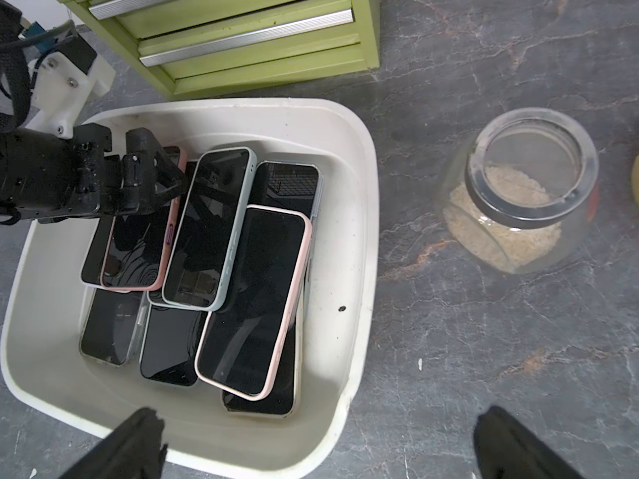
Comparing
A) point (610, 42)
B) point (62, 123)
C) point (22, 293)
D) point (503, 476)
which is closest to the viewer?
point (503, 476)

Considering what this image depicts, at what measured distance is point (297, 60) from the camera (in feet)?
1.228

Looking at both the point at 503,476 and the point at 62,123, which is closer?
the point at 503,476

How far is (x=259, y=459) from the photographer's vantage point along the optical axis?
9.47 inches

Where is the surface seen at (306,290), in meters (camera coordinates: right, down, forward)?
(-0.013, 0.046, 0.323)

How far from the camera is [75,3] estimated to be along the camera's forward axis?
12.12 inches

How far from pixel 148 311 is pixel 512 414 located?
0.347 m

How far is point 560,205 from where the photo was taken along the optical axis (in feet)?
0.628

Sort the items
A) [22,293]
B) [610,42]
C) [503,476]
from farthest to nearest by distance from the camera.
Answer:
[22,293] → [610,42] → [503,476]

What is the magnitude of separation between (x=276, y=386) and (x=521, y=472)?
0.237m

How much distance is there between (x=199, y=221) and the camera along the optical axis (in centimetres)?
33.1

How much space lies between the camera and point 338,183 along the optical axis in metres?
0.343

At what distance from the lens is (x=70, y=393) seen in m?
0.311

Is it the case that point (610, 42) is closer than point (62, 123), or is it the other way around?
point (62, 123)

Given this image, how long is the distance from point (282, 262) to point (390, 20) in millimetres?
288

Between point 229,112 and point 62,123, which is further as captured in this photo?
point 229,112

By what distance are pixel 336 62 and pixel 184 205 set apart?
0.218 meters

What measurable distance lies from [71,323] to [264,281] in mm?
250

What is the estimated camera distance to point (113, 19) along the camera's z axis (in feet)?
1.105

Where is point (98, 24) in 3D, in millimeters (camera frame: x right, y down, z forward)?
(-220, -200, 330)

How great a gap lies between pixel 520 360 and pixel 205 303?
26.3 cm

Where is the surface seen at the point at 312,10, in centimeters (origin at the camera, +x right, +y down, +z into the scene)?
(-0.6, -20.1, 31.1)

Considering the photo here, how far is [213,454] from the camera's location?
9.64 inches
